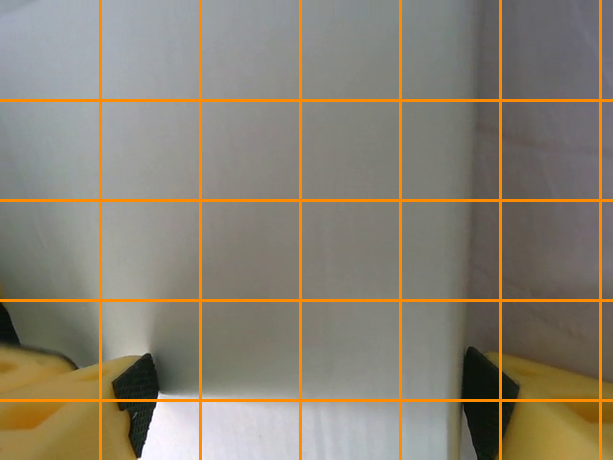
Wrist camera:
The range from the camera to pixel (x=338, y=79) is 79 mm.
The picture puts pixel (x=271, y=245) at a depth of 91 mm.
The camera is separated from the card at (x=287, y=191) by 87 mm.
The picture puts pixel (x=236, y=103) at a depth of 85 mm.
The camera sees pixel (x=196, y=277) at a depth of 98 mm.
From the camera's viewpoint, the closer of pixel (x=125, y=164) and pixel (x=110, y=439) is pixel (x=110, y=439).
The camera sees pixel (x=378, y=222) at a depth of 83 mm.
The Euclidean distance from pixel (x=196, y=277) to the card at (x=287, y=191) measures 34 mm.
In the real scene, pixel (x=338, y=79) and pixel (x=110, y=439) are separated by 86 mm, point to point.
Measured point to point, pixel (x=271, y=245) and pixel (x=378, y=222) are 26 mm apart.
